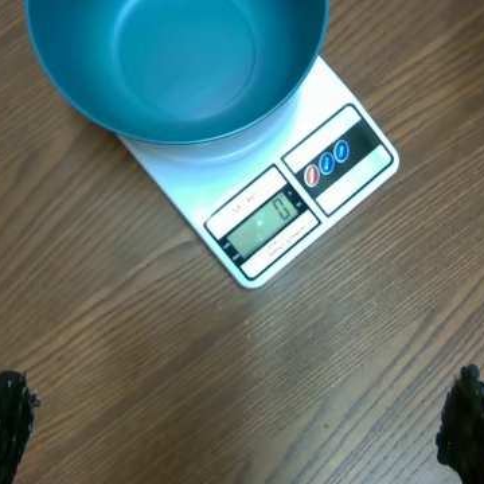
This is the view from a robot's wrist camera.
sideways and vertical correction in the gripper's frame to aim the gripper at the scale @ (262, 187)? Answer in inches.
To line the gripper up with the scale @ (262, 187) in its own frame, it should move 0.5 in to the right and 1.2 in down.
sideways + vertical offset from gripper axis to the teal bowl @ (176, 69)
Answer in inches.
Move 1.8 in to the left and 1.9 in up.
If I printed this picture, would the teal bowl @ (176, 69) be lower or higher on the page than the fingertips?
The teal bowl @ (176, 69) is higher in the picture.
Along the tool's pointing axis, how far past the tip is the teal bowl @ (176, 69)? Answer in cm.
25.0 cm from the fingertips.
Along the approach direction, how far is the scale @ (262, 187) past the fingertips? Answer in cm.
About 22.9 cm, forward only.
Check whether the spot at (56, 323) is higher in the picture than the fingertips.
Yes.
